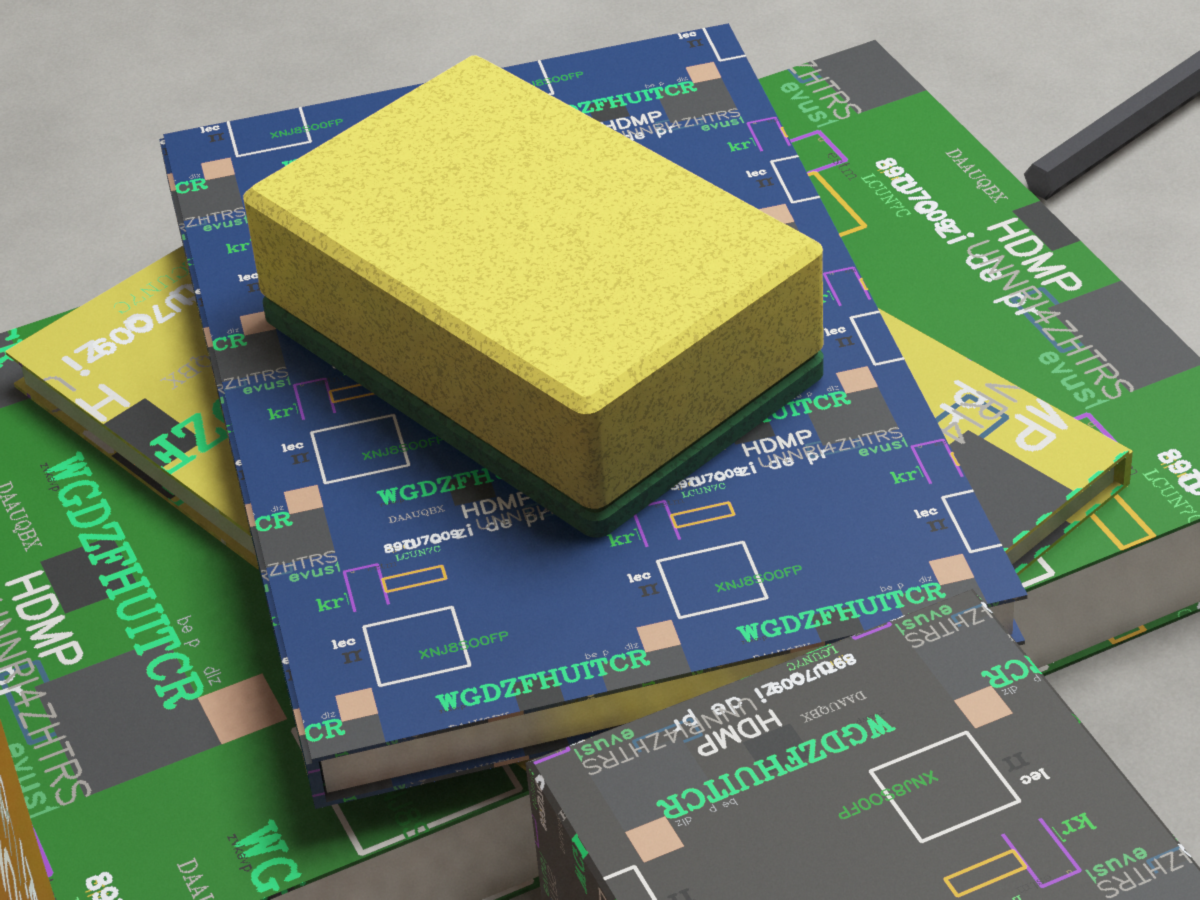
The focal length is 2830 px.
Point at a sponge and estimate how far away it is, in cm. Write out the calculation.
Position in the image: (539, 290)
Endpoints: (329, 140), (756, 425)
Span in the image = √((756 − 329)² + (425 − 140)²) = 513 px
True span ≈ 9.7 cm
Depth = focal length × true span / span in the image = 2830 × 9.7 / 513 = 53.5 cm
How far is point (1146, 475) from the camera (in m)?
0.53
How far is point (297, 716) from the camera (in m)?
0.47
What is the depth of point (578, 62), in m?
0.60
